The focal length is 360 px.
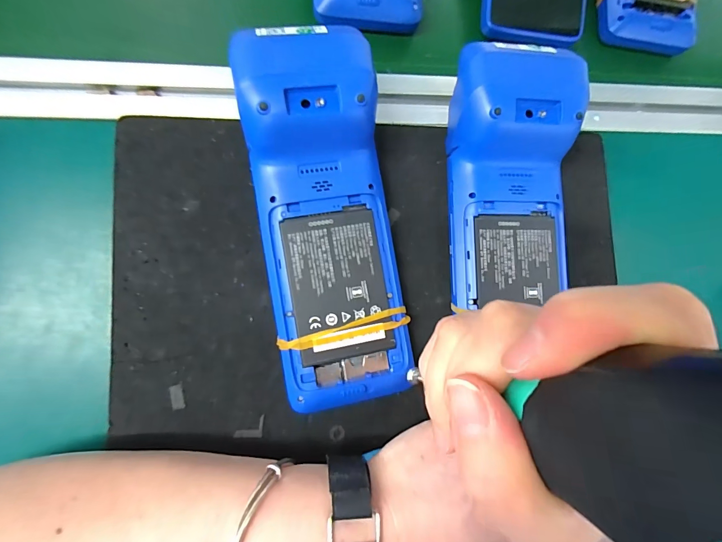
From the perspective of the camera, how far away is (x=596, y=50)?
324 millimetres

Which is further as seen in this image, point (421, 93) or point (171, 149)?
point (421, 93)

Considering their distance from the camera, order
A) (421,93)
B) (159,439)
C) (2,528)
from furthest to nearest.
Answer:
1. (421,93)
2. (159,439)
3. (2,528)

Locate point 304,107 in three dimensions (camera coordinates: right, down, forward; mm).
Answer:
(-31, -91, 198)

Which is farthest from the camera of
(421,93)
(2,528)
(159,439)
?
(421,93)

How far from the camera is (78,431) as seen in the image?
0.23m

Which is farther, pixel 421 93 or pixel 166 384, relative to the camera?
pixel 421 93

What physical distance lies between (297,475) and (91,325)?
0.16 meters

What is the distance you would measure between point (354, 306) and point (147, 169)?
15.9 centimetres

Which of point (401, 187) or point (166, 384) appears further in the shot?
point (401, 187)

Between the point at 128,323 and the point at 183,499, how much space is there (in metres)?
0.11

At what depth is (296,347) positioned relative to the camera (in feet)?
0.71

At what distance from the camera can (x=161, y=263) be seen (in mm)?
228

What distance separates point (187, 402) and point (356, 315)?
0.386 feet

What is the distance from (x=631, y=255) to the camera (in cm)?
37.6

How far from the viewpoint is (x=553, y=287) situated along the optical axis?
0.24 m

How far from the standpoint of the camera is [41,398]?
222mm

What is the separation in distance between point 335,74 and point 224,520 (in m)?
0.23

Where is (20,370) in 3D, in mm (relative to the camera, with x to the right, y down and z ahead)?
(-209, 61, 221)

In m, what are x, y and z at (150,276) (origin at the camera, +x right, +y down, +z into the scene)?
(-0.133, 0.003, 0.226)

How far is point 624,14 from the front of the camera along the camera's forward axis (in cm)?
28.3

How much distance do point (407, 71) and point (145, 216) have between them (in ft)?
0.71

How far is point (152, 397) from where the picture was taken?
0.22 metres
